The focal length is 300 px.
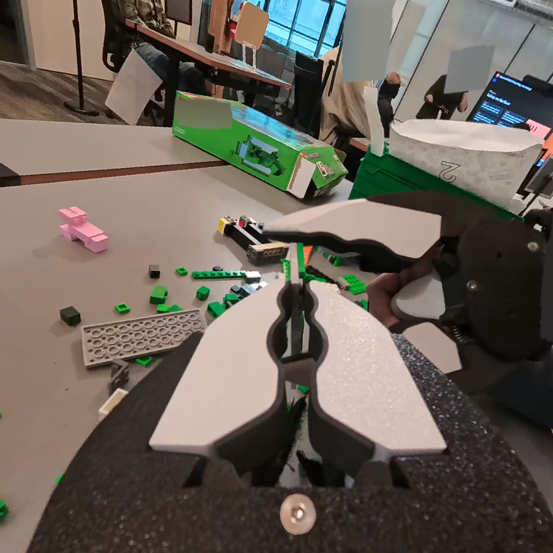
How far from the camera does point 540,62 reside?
194.18 inches

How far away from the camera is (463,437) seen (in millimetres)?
60

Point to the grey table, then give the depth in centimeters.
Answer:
[14,295], 22.2 centimeters

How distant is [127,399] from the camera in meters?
0.07

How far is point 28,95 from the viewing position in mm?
2679

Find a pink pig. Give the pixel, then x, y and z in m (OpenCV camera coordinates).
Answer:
[82, 229], at (-0.169, -0.039, 0.280)

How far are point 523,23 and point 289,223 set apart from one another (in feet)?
24.14

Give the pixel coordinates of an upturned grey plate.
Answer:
(142, 336)

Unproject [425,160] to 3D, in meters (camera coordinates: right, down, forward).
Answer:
(0.241, -0.185, 0.490)

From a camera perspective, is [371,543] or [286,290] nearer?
[371,543]

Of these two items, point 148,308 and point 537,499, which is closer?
point 537,499

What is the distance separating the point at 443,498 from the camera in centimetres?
5.0

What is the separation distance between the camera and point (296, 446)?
0.19 meters

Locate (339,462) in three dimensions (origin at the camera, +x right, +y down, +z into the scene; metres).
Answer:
(0.015, 0.045, 0.068)

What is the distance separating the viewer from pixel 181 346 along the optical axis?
9.0cm

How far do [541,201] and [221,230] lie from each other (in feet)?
13.09

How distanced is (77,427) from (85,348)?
0.167 feet

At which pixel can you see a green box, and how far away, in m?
[258, 148], 0.580 m

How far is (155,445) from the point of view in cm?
6.2

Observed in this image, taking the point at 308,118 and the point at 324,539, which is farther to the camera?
the point at 308,118

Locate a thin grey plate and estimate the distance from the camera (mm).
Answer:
(294, 264), 138 mm

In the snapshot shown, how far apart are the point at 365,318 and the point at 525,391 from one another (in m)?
0.26
